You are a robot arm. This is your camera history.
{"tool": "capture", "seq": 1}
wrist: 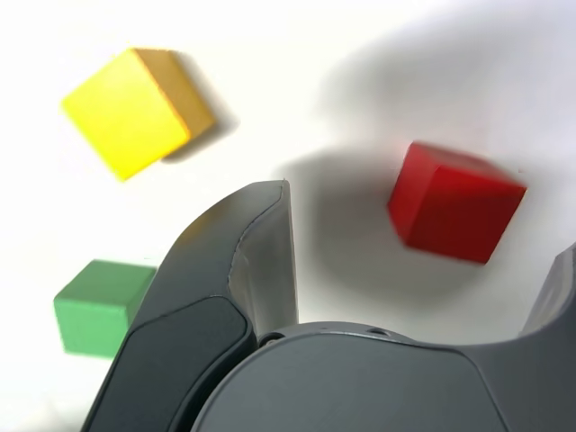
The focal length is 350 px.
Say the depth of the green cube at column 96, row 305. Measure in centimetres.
18.4
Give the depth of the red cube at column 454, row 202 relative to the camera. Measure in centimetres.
14.6
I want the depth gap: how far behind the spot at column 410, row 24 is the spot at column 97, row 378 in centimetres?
11.4
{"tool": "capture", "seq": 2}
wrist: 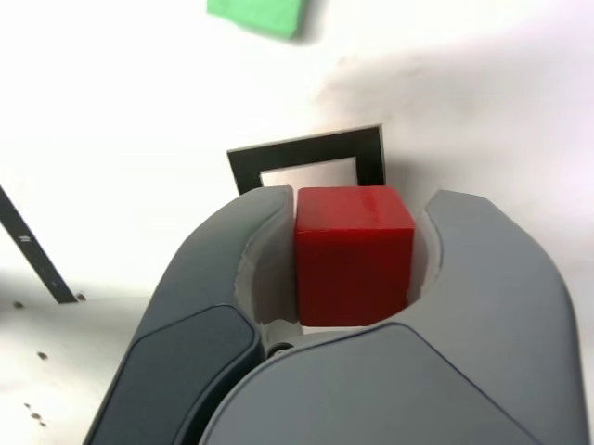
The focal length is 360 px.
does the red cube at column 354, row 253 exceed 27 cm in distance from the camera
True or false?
False.
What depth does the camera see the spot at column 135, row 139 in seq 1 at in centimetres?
14.3
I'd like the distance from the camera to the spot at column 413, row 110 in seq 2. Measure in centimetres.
21.0
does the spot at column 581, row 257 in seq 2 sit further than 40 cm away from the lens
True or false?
False.
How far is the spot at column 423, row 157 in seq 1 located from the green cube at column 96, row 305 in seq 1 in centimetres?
17.9
